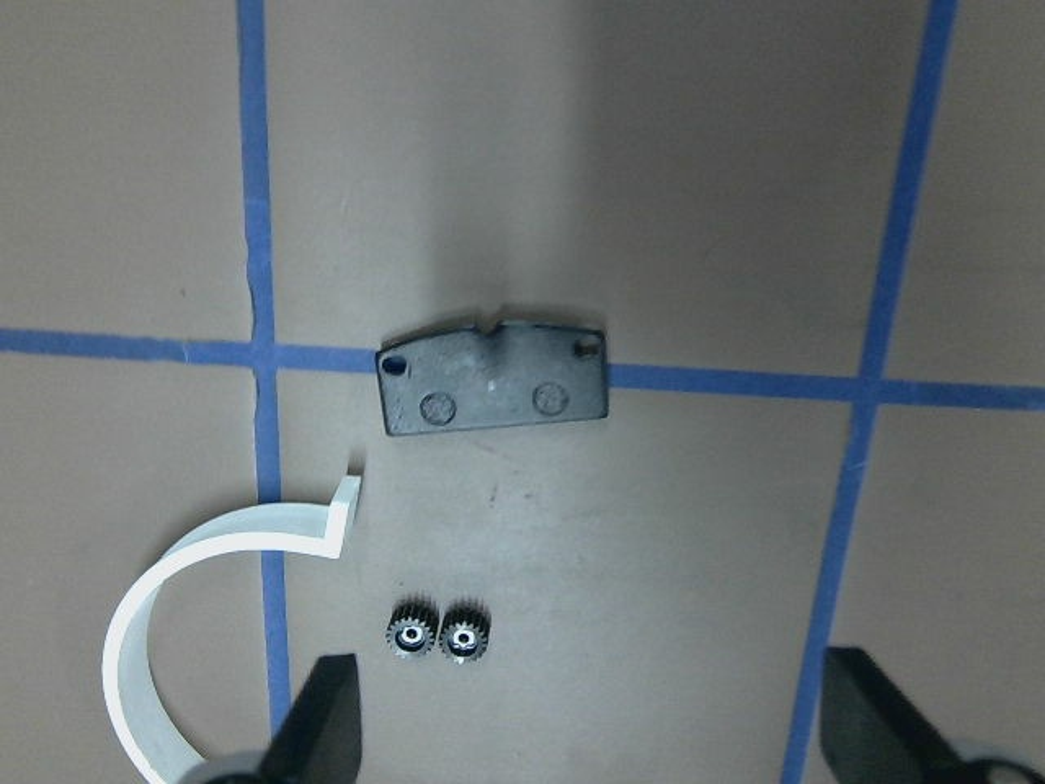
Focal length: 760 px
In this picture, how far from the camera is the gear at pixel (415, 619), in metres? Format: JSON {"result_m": 0.325}
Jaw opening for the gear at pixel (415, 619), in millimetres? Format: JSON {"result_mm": 21}
